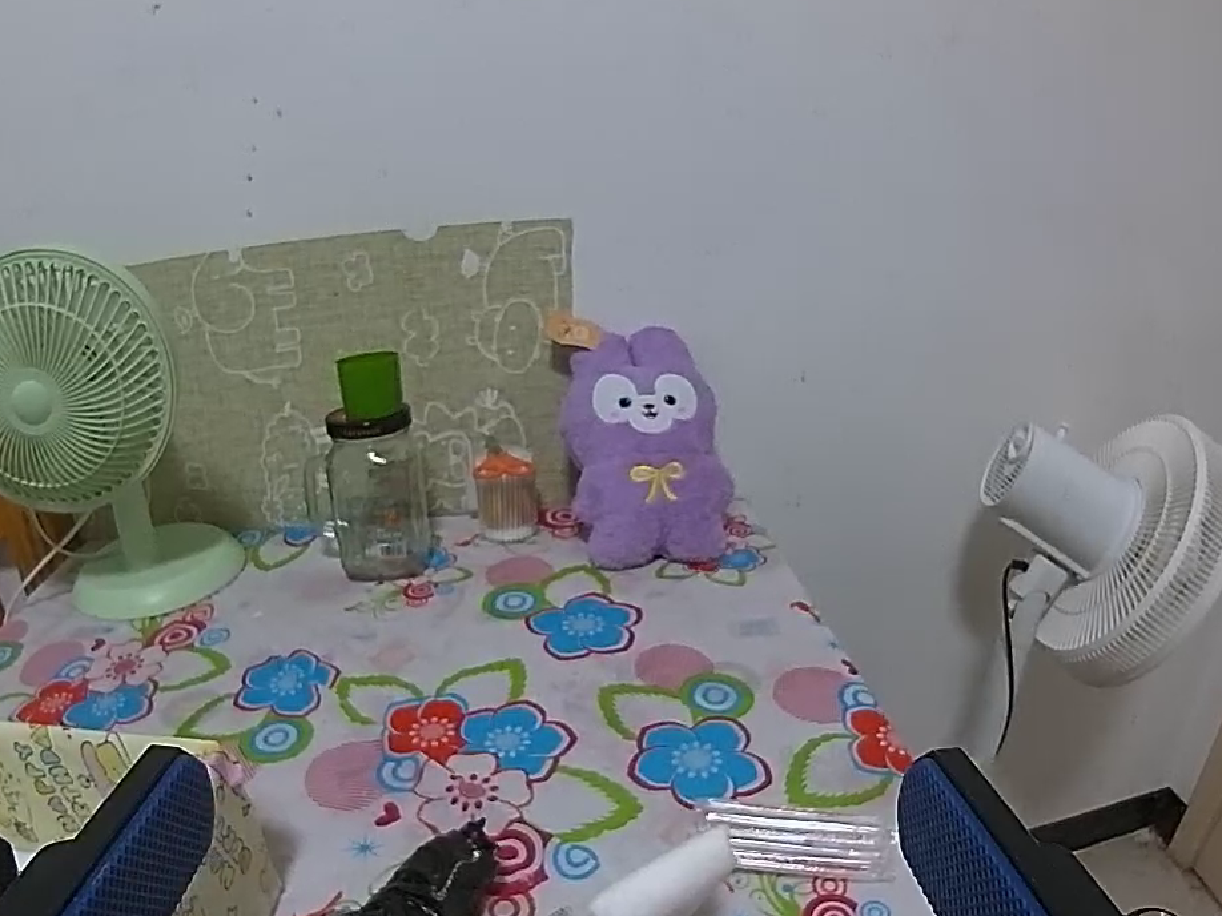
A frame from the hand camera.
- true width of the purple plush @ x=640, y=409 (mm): 121
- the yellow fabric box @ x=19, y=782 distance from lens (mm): 340
